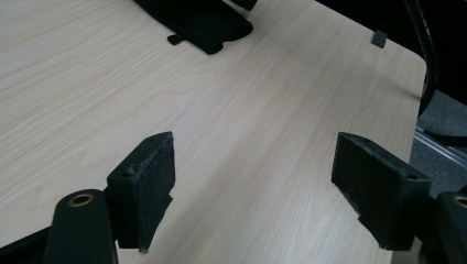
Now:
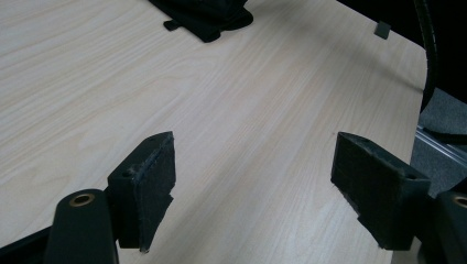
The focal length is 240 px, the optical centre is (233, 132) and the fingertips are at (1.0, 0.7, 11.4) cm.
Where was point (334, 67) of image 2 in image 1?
[331, 78]
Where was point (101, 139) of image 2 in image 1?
[103, 156]
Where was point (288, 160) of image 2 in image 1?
[285, 173]
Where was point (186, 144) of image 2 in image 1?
[186, 159]
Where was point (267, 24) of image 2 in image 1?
[265, 35]
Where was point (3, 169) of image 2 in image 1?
[8, 189]
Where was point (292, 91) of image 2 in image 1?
[290, 104]
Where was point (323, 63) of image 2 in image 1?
[320, 74]
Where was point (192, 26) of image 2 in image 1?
[195, 39]
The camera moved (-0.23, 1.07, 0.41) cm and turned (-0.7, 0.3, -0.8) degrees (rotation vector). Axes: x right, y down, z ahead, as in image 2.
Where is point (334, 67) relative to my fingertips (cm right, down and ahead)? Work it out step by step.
In image 1: (331, 78)
Lens distortion: small
Without the rotation = (331, 78) rotated by (0.7, -0.3, 0.8) degrees = (331, 76)
Shift in y = 76 - 67 = 9 px, too small to triangulate
Estimated depth ≈ 30.7 cm
Right of the camera = (x - centre x) * depth / focal length = (334 - 233) * 30.7 / 240 = 12.9 cm
Down from the camera = (y - centre y) * depth / focal length = (67 - 132) * 30.7 / 240 = -8.3 cm
From the fingertips = (right, down, depth) - fingertips = (12.9, -8.3, 30.7) - (1.0, 0.7, 11.4) = (11.9, -9.0, 19.3) cm
Would closing now pinch that exact spot? no
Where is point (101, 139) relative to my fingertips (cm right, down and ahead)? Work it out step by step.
In image 1: (103, 156)
Lens distortion: small, but the shift is too small to rely on once the turn is undone
Estimated depth ≈ 19.2 cm
Right of the camera = (x - centre x) * depth / focal length = (101 - 233) * 19.2 / 240 = -10.6 cm
Down from the camera = (y - centre y) * depth / focal length = (139 - 132) * 19.2 / 240 = 0.6 cm
From the fingertips = (right, down, depth) - fingertips = (-10.6, 0.6, 19.2) - (1.0, 0.7, 11.4) = (-11.6, -0.1, 7.8) cm
Would closing now pinch that exact spot? no
